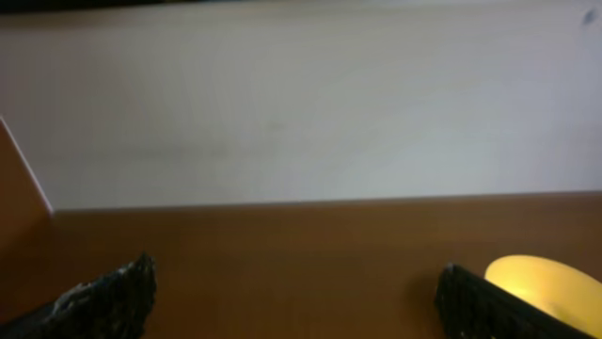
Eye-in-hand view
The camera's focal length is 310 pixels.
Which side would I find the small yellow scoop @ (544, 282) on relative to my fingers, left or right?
Right

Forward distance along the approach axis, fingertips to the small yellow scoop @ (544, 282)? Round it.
19 cm

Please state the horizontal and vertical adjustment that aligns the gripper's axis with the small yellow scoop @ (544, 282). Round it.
28 cm to the right and 20 cm down

